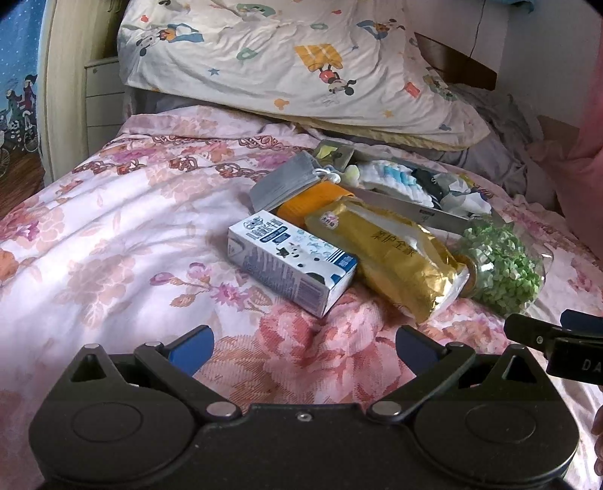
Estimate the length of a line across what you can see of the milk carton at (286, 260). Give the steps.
True size ≈ 6.6 cm
Endpoints: (270, 288), (304, 230)
Apparent size = √((304 - 270)² + (288 - 230)²) = 67 px
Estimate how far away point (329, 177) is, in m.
0.31
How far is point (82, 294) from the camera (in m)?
0.18
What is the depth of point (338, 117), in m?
0.60
